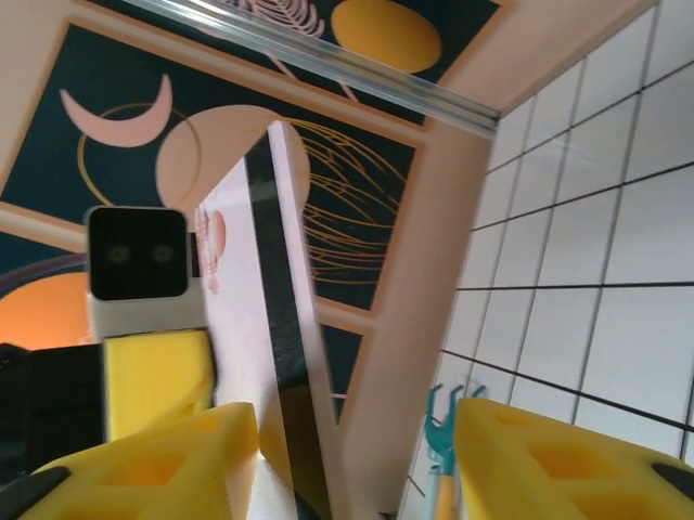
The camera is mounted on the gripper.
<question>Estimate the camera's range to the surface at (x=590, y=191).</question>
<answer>44.5 cm</answer>
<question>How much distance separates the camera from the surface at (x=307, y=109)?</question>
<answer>75.1 cm</answer>
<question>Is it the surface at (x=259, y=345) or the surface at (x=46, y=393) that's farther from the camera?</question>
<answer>The surface at (x=46, y=393)</answer>
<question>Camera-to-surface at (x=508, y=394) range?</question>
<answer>47.9 cm</answer>
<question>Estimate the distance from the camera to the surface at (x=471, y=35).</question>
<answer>61.4 cm</answer>
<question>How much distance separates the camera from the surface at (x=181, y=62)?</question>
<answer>71.5 cm</answer>
